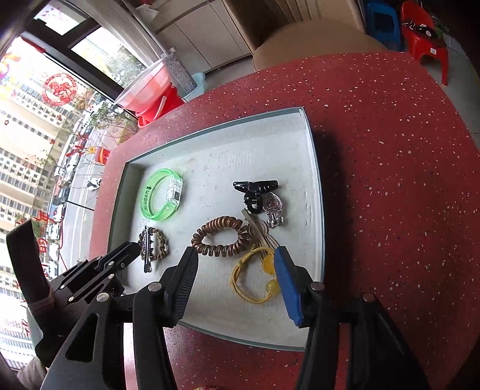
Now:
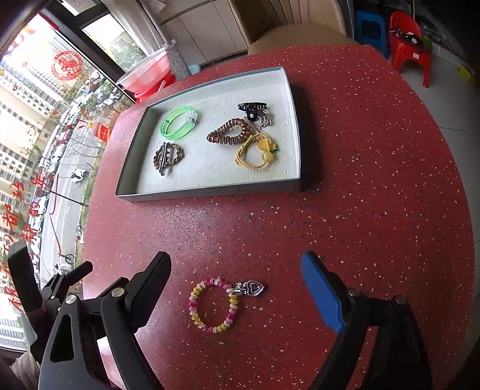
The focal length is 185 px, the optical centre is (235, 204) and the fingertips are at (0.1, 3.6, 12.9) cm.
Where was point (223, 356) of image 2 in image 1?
out of view
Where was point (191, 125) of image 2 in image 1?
[175, 205]
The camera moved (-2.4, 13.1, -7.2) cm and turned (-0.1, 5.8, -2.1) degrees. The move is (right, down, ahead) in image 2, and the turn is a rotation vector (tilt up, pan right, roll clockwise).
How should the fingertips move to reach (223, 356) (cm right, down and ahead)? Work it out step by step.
Same point in image 1: out of view, so can't triangulate
Depth ≈ 17.2 cm
Right of the camera ≈ -1.4 cm
Down from the camera ≈ 18.8 cm
Offset = (right, down, depth) - fingertips = (-1.4, 18.8, 17.2) - (0.1, 3.6, 12.9) = (-1.5, 15.2, 4.3) cm
Would closing now pinch that exact spot? no
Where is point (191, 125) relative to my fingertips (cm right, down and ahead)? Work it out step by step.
Same point in image 1: (175, 205)
Lens distortion: too large to triangulate
Depth ≈ 29.0 cm
Right of the camera ≈ -7.5 cm
Down from the camera ≈ -13.5 cm
Offset = (right, down, depth) - fingertips = (-7.5, -13.5, 29.0) - (0.1, 3.6, 12.9) = (-7.6, -17.1, 16.1) cm
Would closing now pinch that exact spot? no
